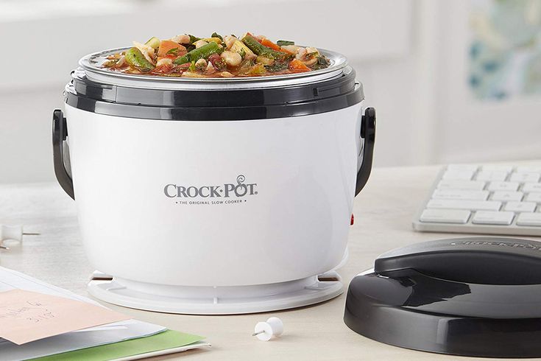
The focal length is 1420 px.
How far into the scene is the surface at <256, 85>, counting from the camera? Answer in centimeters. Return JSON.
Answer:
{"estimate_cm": 73.3}
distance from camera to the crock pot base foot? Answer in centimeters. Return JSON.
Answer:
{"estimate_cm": 76.8}
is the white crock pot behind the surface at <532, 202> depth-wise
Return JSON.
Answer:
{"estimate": false}
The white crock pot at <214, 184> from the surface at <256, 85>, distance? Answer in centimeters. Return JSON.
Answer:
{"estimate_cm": 5.5}
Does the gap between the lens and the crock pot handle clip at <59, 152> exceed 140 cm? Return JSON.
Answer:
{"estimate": false}
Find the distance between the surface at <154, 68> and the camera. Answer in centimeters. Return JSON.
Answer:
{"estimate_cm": 77.0}
